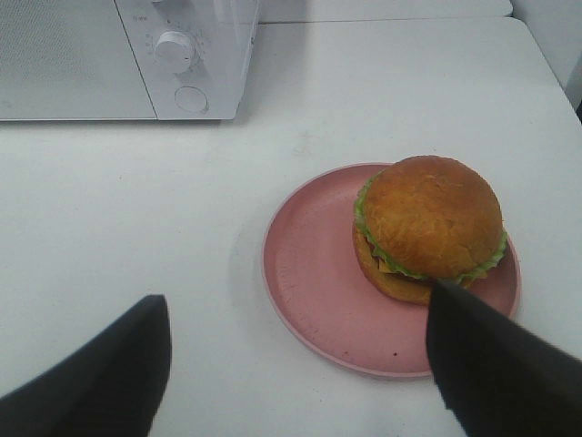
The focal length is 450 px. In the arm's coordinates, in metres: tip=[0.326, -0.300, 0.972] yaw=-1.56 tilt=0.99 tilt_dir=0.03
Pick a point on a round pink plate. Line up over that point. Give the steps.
Round pink plate: at (309, 274)
Spot straight below the gripper: below the image
Offset right in the image ≈ 0.015 m
Offset up in the image ≈ 0.139 m
Image right, in the arm's axes = (cos(yaw), sin(yaw)) = (cos(-1.56), sin(-1.56)) = (0.011, -1.000)
Image up, in the arm's axes = (-sin(yaw), cos(yaw)) = (1.000, 0.011)
Move = offset right · image right + offset up · image up = 0.015 · (0.011, -1.000) + 0.139 · (1.000, 0.011) = (0.139, -0.013) m
Goal = tip + move = (0.326, -0.300) + (0.139, -0.013) = (0.465, -0.313) m
Distance to move = √(0.139² + (-0.013)²) = 0.140 m
Lined up before the move (within 0.02 m)? 0.140 ≥ 0.02, so no
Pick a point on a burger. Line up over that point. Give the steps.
Burger: at (427, 228)
Spot straight below the gripper: below the image
Offset right in the image ≈ 0.096 m
Offset up in the image ≈ 0.127 m
Image right, in the arm's axes = (cos(yaw), sin(yaw)) = (cos(-1.56), sin(-1.56)) = (0.011, -1.000)
Image up, in the arm's axes = (-sin(yaw), cos(yaw)) = (1.000, 0.011)
Move = offset right · image right + offset up · image up = 0.096 · (0.011, -1.000) + 0.127 · (1.000, 0.011) = (0.128, -0.095) m
Goal = tip + move = (0.326, -0.300) + (0.128, -0.095) = (0.454, -0.395) m
Distance to move = √(0.128² + (-0.095)²) = 0.159 m
Lined up before the move (within 0.02 m)? 0.159 ≥ 0.02, so no
